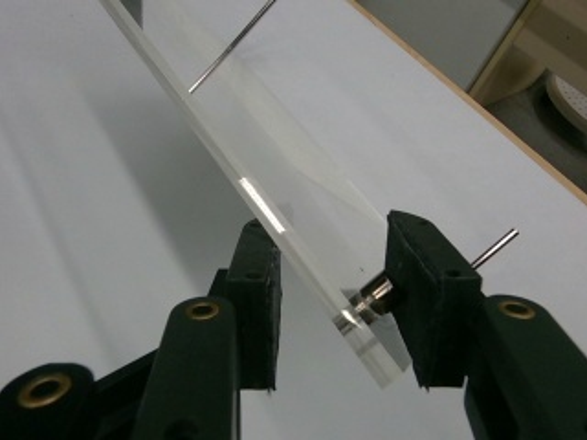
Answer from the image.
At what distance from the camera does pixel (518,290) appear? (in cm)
30.8
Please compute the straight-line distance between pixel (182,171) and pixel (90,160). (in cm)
6.6
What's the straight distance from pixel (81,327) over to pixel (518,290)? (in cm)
30.8
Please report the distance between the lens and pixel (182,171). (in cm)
30.7
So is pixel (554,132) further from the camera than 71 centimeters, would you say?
Yes
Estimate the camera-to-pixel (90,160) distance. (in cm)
29.5
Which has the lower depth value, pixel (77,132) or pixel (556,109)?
pixel (77,132)
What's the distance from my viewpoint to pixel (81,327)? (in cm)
22.7
